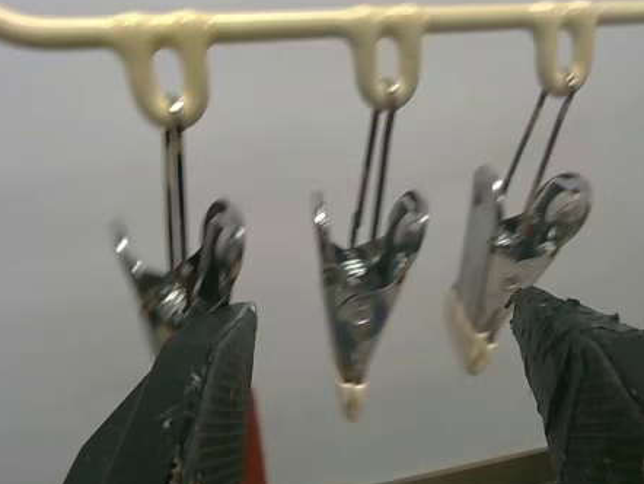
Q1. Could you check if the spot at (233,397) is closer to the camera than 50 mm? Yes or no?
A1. No

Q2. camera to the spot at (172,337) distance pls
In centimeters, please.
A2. Around 8.2 cm

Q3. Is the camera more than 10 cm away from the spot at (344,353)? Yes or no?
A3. Yes

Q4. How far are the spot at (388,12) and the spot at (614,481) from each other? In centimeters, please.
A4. Around 13.2 cm

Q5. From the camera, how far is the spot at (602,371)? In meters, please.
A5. Around 0.072 m

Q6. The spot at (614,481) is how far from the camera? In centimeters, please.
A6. Around 6.9 cm

